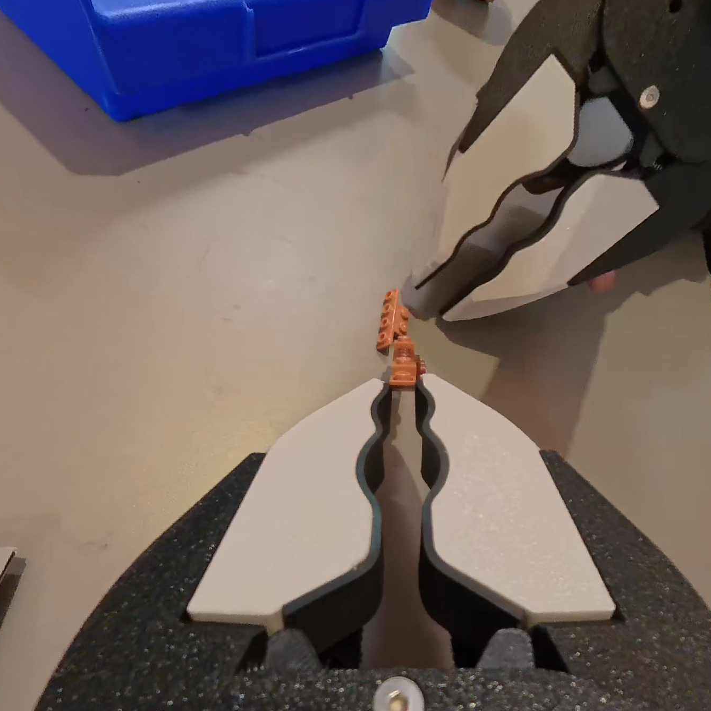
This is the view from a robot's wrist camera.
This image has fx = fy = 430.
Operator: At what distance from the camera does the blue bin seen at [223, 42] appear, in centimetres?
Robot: 20.9 cm.
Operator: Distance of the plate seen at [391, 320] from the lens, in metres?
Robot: Estimated at 0.197 m.
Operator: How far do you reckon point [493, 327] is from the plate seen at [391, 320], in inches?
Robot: Roughly 2.3 in.
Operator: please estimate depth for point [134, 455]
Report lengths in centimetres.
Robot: Estimated at 14.9 cm.
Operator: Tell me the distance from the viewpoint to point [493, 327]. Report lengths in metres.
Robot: It's 0.217 m away.
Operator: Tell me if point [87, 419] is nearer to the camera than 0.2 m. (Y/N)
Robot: Y
